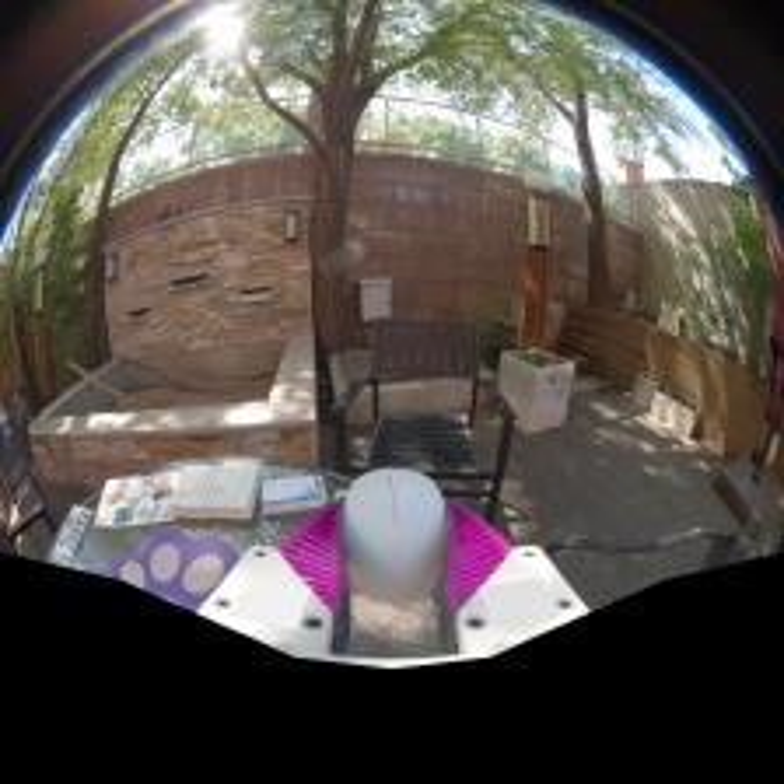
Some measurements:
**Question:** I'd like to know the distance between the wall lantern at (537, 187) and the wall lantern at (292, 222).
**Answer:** Looks like 2240 mm.

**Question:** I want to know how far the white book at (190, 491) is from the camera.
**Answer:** Depth: 413 mm.

